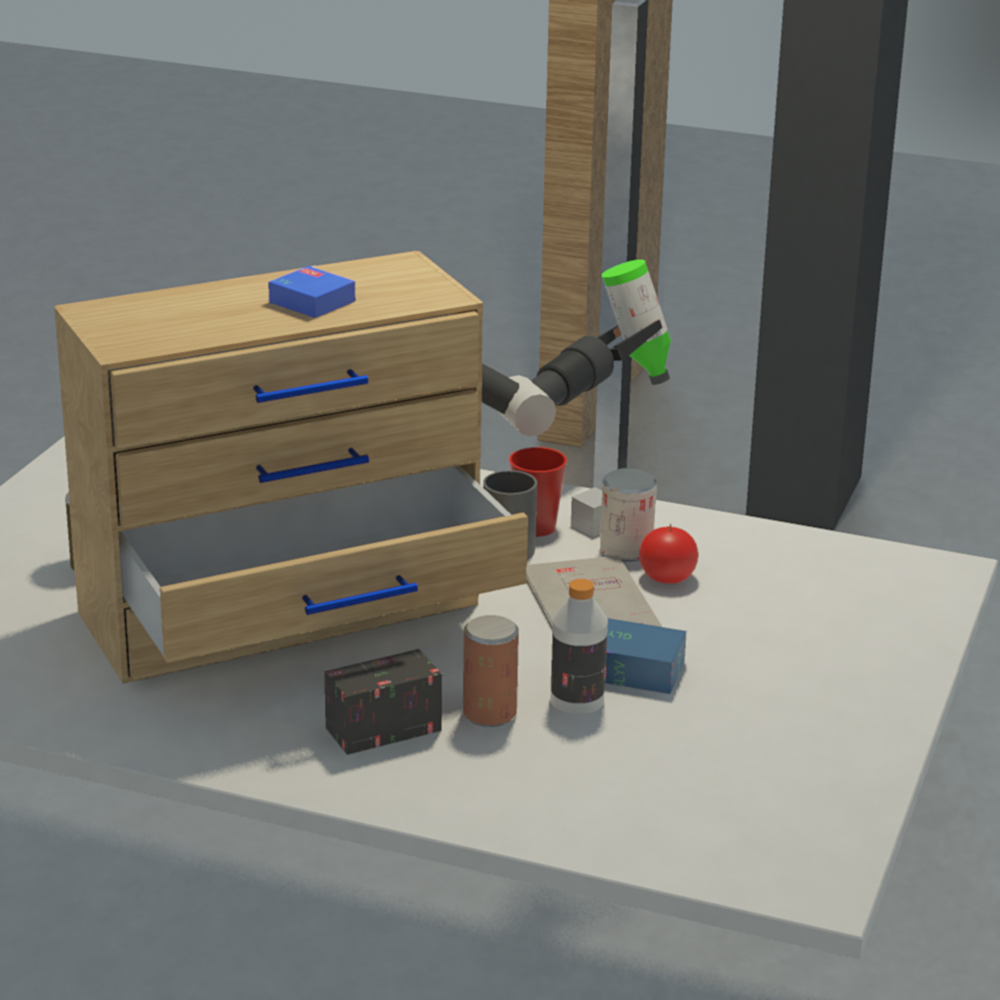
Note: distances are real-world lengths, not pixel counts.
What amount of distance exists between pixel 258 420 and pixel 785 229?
83.97 inches

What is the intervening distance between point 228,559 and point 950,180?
4.599 meters

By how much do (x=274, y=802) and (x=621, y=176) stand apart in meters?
1.832

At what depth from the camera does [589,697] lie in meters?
2.755

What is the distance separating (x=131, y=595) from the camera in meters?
2.737

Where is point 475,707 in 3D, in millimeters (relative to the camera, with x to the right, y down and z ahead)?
(-29, 249, 2722)

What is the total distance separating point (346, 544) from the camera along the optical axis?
289.9 cm

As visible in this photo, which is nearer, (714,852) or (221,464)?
(714,852)

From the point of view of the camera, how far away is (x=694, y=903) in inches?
95.91

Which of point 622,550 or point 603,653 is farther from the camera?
point 622,550

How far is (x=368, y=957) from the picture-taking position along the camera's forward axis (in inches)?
140.00

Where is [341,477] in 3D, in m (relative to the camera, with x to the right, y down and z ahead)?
(-0.196, -0.028, 2.808)

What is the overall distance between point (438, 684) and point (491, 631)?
89 millimetres

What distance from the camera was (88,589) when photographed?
113.51 inches

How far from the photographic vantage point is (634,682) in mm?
2814

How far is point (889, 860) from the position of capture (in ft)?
8.220
